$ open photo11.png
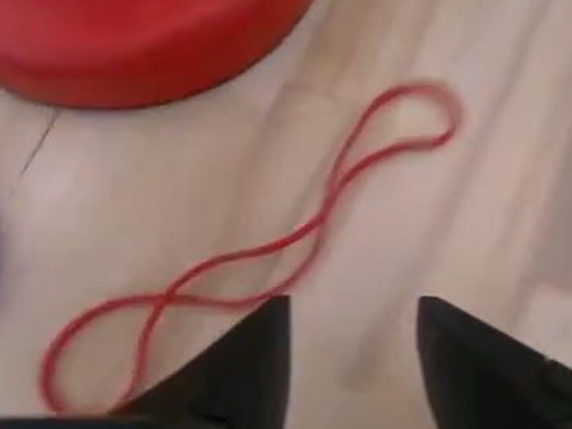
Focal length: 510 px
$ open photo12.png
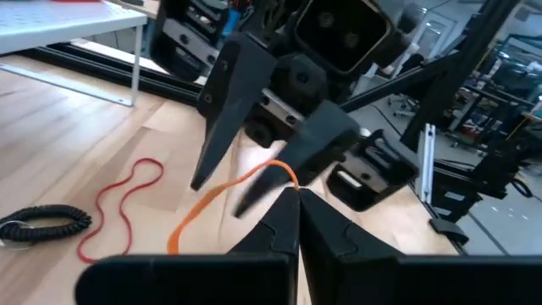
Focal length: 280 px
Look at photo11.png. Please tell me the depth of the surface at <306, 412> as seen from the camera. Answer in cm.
13.8 centimeters.
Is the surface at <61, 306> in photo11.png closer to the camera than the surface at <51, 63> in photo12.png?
Yes.
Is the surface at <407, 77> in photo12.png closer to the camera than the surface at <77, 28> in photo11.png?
No.
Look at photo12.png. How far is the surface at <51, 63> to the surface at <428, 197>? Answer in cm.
69.0 centimeters.
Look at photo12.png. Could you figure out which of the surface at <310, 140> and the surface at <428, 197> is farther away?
The surface at <428, 197>.
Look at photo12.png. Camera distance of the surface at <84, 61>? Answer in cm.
46.6 centimeters.
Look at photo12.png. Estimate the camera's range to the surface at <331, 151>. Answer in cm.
15.3 centimeters.
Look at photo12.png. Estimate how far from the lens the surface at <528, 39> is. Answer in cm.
353.5 centimeters.
